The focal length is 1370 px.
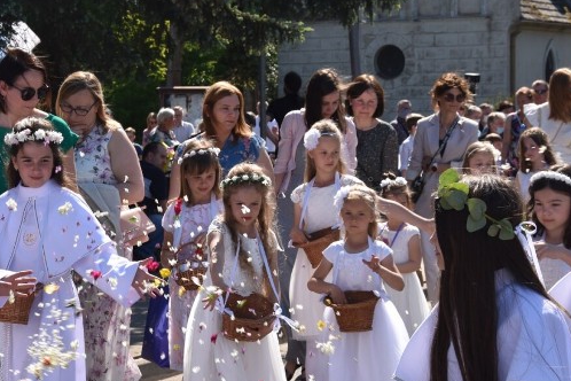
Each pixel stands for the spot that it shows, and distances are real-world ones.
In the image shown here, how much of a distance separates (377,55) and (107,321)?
3941 cm

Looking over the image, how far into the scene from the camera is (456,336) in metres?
4.05

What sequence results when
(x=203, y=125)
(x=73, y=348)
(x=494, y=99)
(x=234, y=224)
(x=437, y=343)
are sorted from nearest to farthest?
1. (x=437, y=343)
2. (x=73, y=348)
3. (x=234, y=224)
4. (x=203, y=125)
5. (x=494, y=99)

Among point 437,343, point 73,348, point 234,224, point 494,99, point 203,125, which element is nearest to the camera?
point 437,343

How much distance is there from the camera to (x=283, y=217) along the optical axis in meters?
10.6

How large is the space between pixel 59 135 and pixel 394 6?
586 inches

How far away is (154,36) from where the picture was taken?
1957 cm

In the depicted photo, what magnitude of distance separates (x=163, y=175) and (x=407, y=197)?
7.57m

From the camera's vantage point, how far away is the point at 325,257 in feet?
27.9

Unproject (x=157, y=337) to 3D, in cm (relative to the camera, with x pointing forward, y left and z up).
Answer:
(932, 87, -101)

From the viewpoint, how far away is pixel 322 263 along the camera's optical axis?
27.9 feet

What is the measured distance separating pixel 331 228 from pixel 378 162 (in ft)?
5.02

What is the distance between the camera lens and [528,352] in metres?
3.92

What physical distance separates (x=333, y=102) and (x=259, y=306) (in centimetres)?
311

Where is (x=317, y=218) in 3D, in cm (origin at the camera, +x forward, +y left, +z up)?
(930, -21, -19)

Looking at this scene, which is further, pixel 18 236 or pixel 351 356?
pixel 351 356

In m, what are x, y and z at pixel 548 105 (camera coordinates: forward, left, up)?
(12.50, -2.38, 0.77)

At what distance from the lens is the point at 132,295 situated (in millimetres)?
6614

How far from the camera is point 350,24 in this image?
18.1 metres

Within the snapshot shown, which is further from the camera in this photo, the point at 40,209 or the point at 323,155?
the point at 323,155

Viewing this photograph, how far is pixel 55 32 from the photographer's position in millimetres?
15937

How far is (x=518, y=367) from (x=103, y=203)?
15.9 feet
